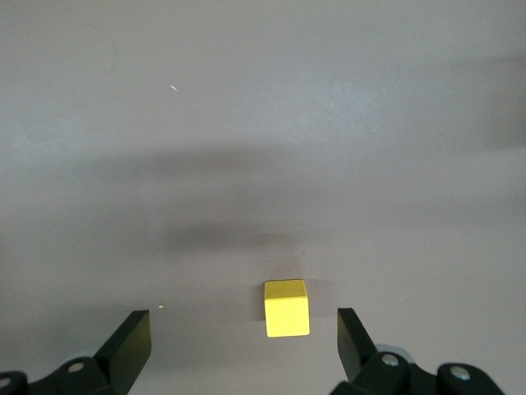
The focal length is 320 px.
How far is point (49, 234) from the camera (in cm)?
40.7
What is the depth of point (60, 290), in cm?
42.2
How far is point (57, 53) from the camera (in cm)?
36.4
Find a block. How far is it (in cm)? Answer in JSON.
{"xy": [288, 308], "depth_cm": 36.6}
